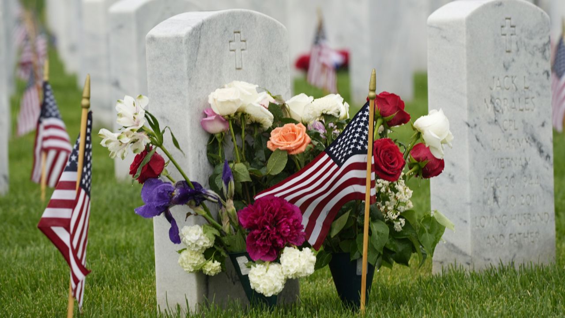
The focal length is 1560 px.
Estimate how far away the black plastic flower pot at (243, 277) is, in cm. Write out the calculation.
Opposite edges: (232, 253), (270, 308)
Actual size ≈ 31.5 cm
Size in the image = √((270 − 232)² + (308 − 253)²) = 67 px
Distance from the camera = focal length × actual size / size in the image = 1560 × 31.5 / 67 = 733.4 cm
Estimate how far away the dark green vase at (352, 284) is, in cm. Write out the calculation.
Opposite edges: (349, 253), (349, 307)
Actual size ≈ 25.9 cm
Size in the image = 307 − 253 = 54 px
Distance from the camera = focal length × actual size / size in the image = 1560 × 25.9 / 54 = 748.2 cm
